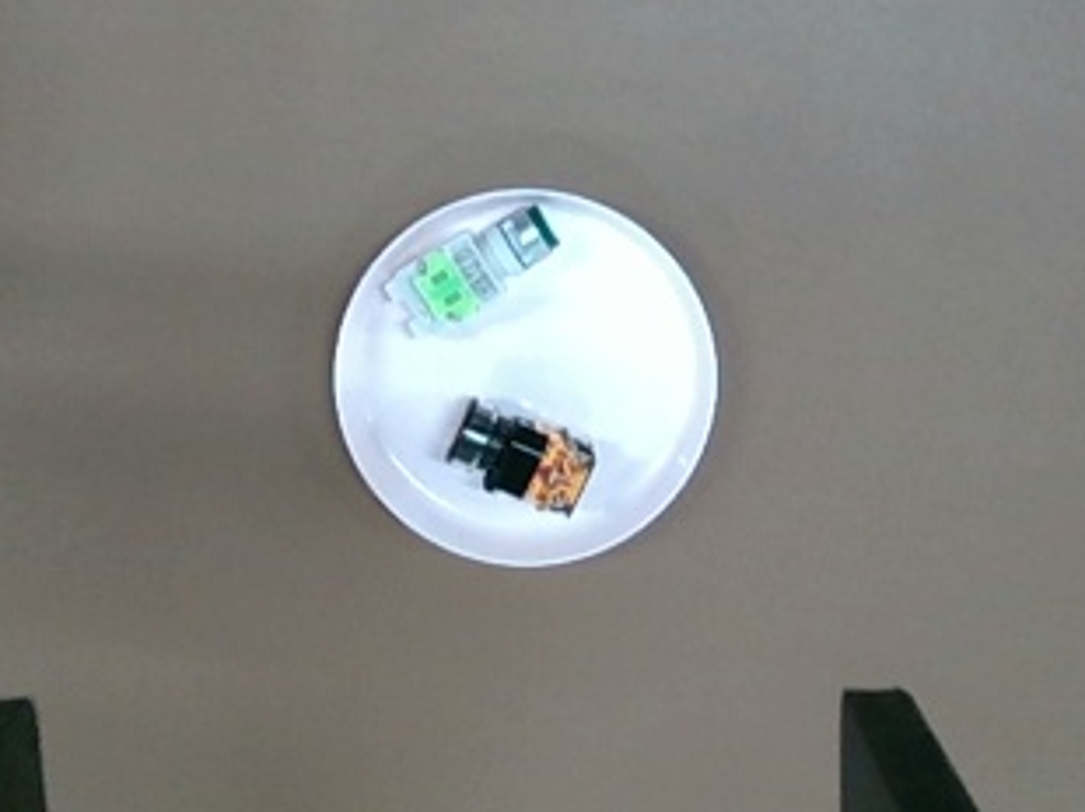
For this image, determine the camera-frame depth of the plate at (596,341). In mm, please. 666 mm
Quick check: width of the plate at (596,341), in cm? 18.5 cm
